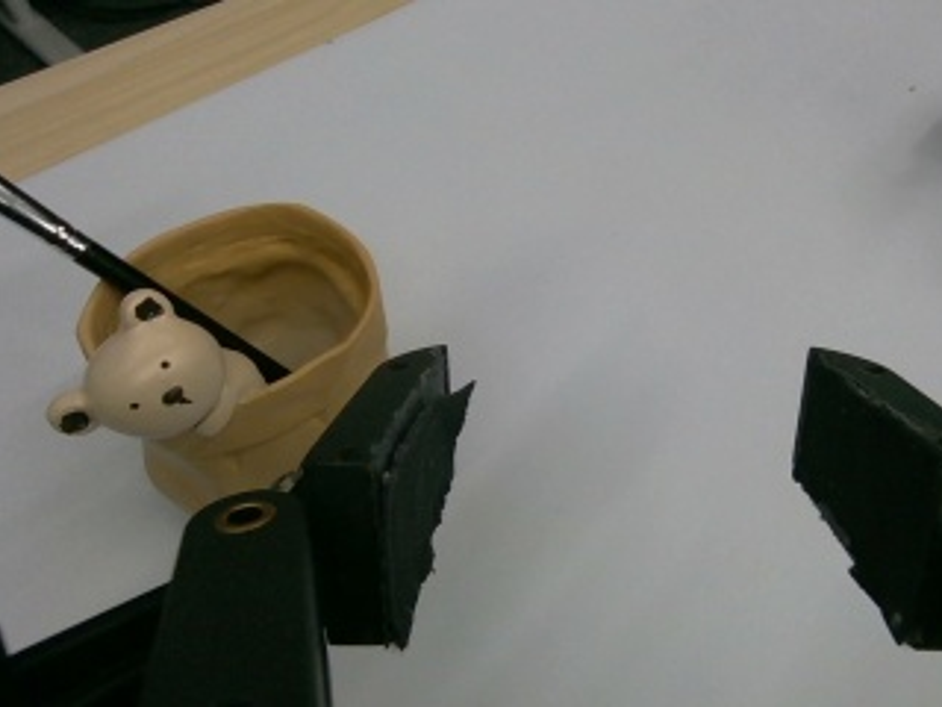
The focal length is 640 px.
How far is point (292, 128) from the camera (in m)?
0.319
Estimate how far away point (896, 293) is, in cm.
31.6
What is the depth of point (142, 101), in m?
0.343
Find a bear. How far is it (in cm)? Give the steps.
Position in the image: (166, 384)
Endpoints: (95, 351), (206, 434)
Size in the image = sqrt((206 - 95)^2 + (434 - 351)^2) = 139 px
True size: about 3.0 cm
Depth = focal length * true size / size in the image = 640 * 3.0 / 139 = 13.8 cm
